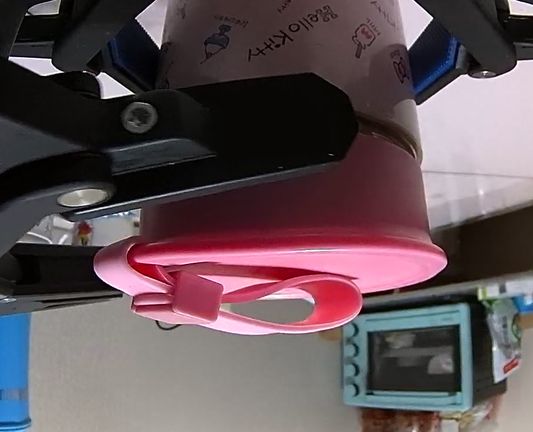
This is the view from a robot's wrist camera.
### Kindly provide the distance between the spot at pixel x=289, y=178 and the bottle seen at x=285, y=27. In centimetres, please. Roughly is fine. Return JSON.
{"estimate_cm": 4}

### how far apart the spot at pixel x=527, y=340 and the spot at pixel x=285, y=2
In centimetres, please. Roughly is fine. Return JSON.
{"estimate_cm": 131}

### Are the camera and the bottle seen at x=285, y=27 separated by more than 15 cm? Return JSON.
{"estimate": false}

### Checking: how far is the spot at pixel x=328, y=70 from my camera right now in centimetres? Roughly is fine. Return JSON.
{"estimate_cm": 9}

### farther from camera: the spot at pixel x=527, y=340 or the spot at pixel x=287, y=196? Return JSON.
{"estimate": "spot at pixel x=527, y=340"}

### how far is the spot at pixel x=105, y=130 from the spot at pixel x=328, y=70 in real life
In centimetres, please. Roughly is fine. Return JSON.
{"estimate_cm": 5}

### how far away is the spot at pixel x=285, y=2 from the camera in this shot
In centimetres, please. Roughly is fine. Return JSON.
{"estimate_cm": 9}

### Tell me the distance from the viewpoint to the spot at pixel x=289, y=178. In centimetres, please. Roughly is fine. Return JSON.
{"estimate_cm": 8}

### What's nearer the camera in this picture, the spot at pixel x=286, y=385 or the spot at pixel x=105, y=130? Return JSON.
{"estimate": "spot at pixel x=105, y=130"}

